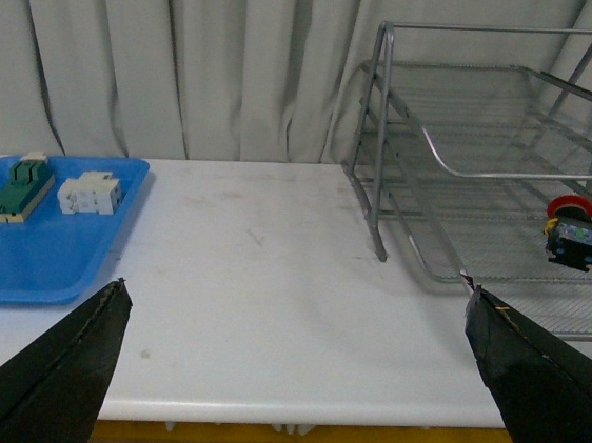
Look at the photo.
**Question:** Suppose a toy car drives from the white block at (x=87, y=193) straight to the photo's right side. Does it have to cross the middle of the photo?
**Answer:** Yes.

**Question:** If a zoomed-in crop is centered on the button at (x=569, y=228) and I want it on the white block at (x=87, y=193) instead, which way do I slide the crop, left or right?
**Answer:** Left.

**Question:** The green-and-cream block at (x=20, y=187) sits toward which compass direction, east or west, if this photo was taken with the camera level and looking south?
**Answer:** East.

**Question:** Wedging a spacer between the green-and-cream block at (x=20, y=187) and the button at (x=569, y=228), should it be placed just right or left of the button at (x=569, y=228) in the image?
**Answer:** Left.

